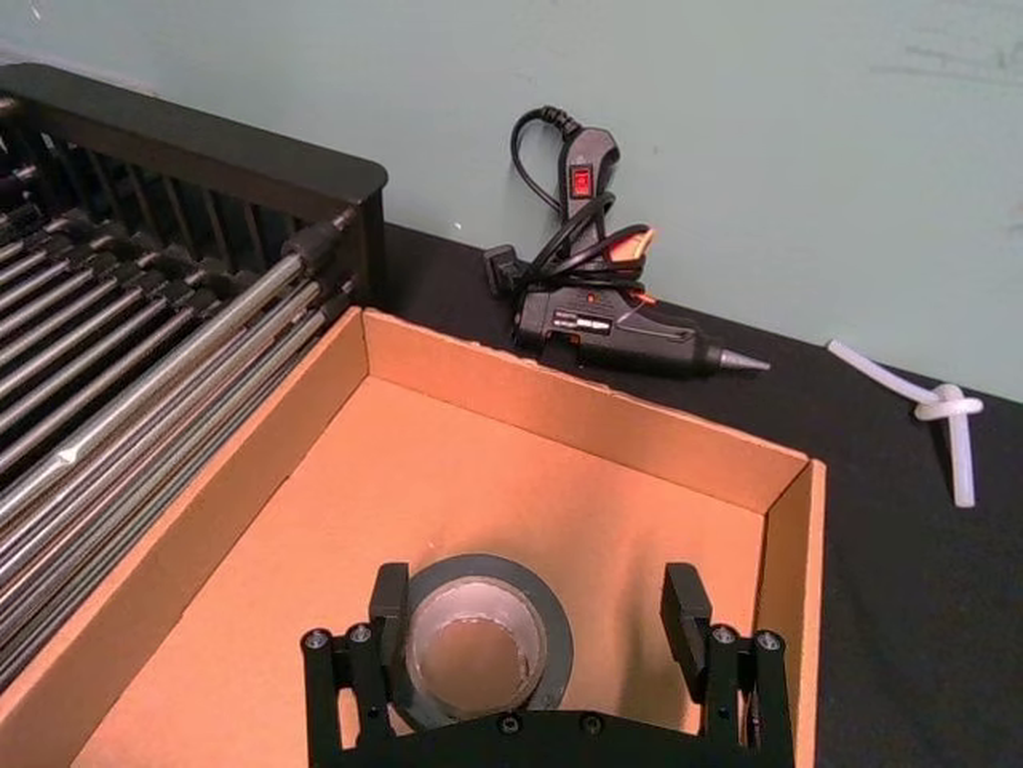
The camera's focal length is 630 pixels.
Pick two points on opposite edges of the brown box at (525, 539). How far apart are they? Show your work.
True size ≈ 21.8 cm
Opposite edges: (144, 539), (822, 539)
Size in the image = 822 - 144 = 678 px
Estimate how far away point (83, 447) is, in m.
0.169
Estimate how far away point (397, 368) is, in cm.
28.9
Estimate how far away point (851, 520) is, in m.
0.265
